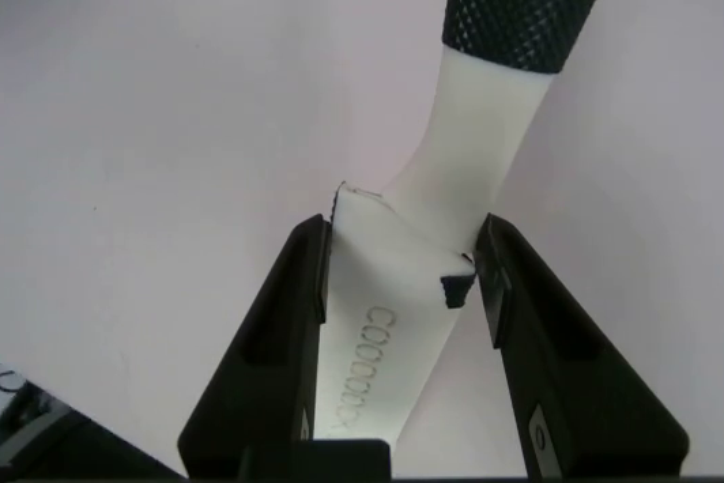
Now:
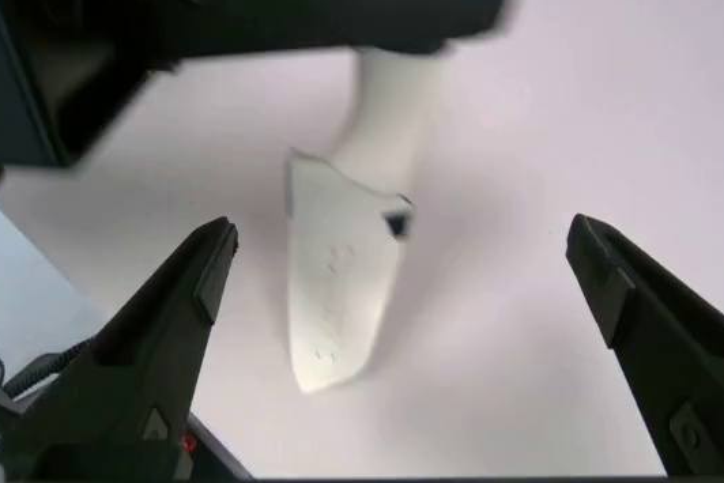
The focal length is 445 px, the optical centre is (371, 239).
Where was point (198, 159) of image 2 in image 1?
[92, 153]
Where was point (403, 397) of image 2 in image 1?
[427, 413]
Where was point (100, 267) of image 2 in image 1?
[12, 322]
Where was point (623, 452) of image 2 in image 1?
[710, 430]
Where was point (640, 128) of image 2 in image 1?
out of view
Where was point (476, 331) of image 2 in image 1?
hidden
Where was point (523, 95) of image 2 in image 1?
out of view
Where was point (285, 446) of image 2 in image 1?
out of view
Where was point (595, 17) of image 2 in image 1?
out of view
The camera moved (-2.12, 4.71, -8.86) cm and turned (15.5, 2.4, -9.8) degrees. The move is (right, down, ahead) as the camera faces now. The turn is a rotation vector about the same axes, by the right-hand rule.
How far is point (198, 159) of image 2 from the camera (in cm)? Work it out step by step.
Match in image 1: (92, 153)
Lens distortion: small
Corrected for the turn = (92, 153) rotated by (-15.5, -2.4, 9.8) degrees = (83, 226)
Disparity in x = 83 - 198 = -115 px
Pixels from centre = 83 - 371 = -288 px
Depth = (focal length * move right - pixels from centre * move ahead) / disparity = (445 * (-2.12) - (-288) * (-8.86)) / (-115) = (-943.4 - 2551.68) / (-115) = -3495.08 / (-115) = 30.4 cm
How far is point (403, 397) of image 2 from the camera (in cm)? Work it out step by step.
Match in image 1: (427, 413)
Lens distortion: small
Corrected for the turn = (427, 413) rotated by (-15.5, -2.4, 9.8) degrees = (369, 578)
Disparity in y = 578 - 397 = 181 px
Pixels from centre = 578 - 239 = 339 px
Depth = (focal length * move down - pixels from centre * move ahead) / disparity = (445 * 4.71 - 339 * (-8.86)) / 181 = (2095.95 - (-3003.54)) / 181 = 5099.49 / 181 = 28.2 cm
